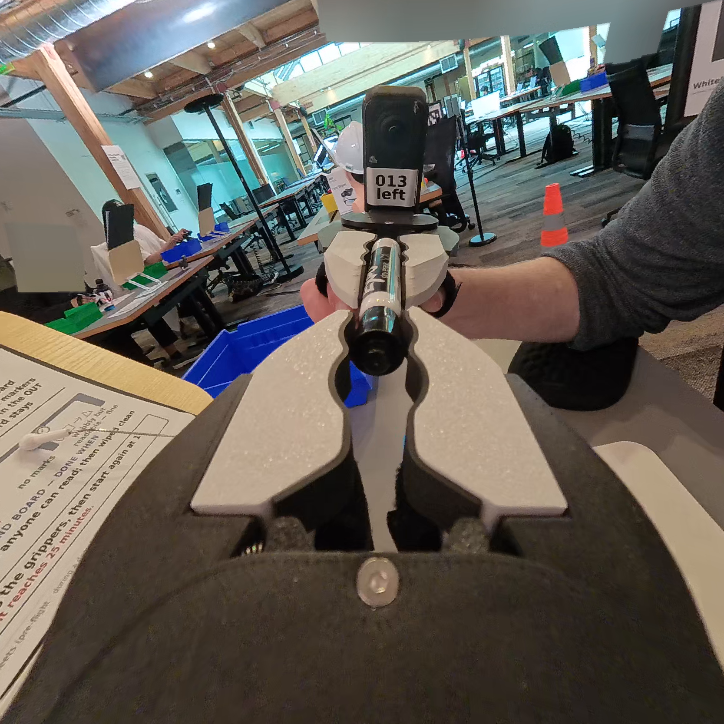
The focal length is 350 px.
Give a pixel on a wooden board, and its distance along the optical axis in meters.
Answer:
[74,349], 0.303 meters

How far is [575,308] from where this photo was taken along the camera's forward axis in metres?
0.364

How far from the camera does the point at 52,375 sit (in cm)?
27.9

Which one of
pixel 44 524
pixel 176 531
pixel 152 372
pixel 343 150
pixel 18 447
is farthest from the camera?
pixel 343 150

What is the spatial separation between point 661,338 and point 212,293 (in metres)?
4.858

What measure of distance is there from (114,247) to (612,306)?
2.726 metres

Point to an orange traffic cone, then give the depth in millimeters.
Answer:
[553,216], 1306 millimeters

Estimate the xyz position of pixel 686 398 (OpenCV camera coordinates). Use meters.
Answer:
(0.324, 0.034, 0.335)

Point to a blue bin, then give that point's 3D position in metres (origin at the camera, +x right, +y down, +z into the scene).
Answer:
[250, 353], at (-0.220, -0.022, 0.709)

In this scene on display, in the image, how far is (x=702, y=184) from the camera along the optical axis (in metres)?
0.261

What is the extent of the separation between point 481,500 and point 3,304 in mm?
3607

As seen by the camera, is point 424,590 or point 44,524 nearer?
point 424,590

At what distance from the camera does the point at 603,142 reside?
10.273ft

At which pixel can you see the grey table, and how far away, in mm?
(683,412), 326 mm

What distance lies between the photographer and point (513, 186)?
4.099m

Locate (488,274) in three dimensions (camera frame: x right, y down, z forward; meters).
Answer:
(0.133, -0.094, 0.353)

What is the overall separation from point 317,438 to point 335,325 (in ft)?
0.151

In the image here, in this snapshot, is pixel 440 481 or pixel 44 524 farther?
pixel 44 524

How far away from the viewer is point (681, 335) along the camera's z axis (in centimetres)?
133.2

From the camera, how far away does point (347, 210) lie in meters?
1.875

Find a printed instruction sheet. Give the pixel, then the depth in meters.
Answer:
[20,511], 0.212 meters

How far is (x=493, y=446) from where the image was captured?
7.3 cm
